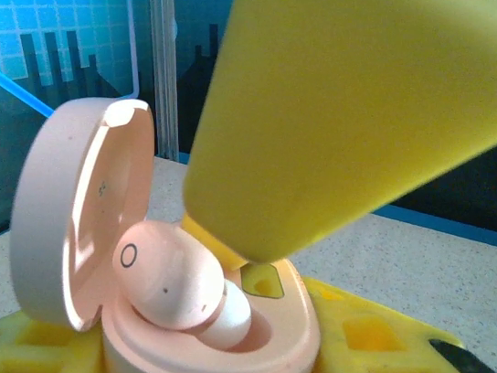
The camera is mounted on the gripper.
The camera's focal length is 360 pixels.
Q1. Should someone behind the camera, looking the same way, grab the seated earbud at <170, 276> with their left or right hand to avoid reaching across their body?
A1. Left

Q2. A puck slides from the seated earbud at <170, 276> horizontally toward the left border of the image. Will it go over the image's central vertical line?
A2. No

